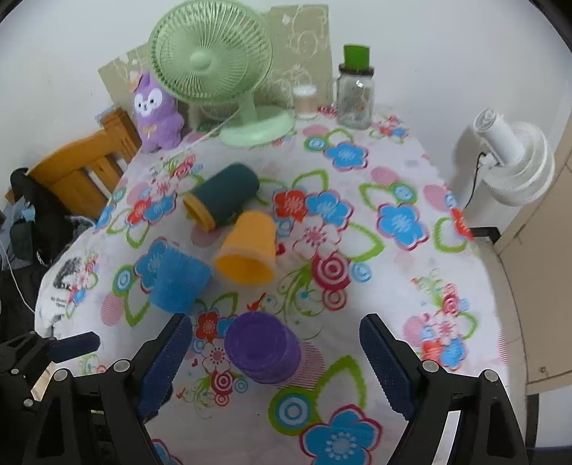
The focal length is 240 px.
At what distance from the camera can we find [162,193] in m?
0.425

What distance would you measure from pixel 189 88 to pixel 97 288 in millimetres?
382

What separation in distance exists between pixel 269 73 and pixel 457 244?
53.8 centimetres

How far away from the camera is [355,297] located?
26.5cm

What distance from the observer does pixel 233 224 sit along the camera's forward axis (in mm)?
352

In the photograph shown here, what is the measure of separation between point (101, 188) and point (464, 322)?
109.8 centimetres

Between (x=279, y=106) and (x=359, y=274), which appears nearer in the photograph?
(x=359, y=274)

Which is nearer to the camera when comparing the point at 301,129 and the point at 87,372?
the point at 87,372

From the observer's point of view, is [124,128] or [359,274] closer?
[359,274]

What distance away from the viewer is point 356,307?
0.258 meters

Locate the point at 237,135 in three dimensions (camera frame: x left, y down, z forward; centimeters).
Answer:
(10.1, -21.1, 48.0)

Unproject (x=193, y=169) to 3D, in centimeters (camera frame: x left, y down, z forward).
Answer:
(18.7, -13.2, 45.4)

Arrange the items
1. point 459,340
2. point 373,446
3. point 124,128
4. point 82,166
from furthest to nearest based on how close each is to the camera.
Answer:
1. point 82,166
2. point 124,128
3. point 459,340
4. point 373,446

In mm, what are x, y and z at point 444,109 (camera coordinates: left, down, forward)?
(-478, -381, 529)

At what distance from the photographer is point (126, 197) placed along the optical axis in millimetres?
441

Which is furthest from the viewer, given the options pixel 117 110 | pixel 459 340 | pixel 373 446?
pixel 117 110

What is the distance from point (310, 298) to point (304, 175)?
0.216 meters

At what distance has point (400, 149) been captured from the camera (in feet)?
1.389

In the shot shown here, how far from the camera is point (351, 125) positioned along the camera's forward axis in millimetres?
468

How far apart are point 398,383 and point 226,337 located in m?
0.147

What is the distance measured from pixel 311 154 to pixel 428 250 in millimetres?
266

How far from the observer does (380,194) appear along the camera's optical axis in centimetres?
35.5

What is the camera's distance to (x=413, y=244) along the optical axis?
0.297 metres
